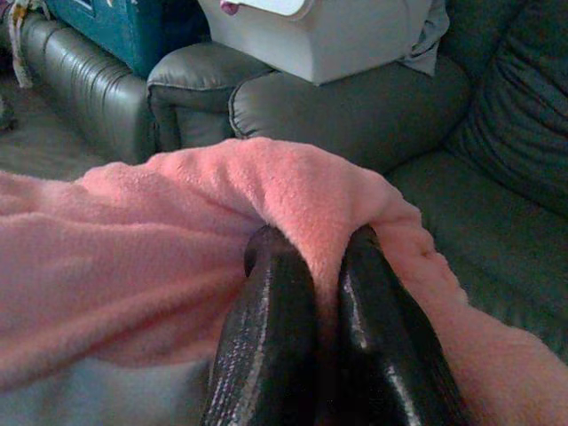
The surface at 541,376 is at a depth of 69mm.
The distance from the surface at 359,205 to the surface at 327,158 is 19mm.
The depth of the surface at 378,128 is 607mm.
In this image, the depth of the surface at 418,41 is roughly 719mm.
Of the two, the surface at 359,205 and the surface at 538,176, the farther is the surface at 538,176.
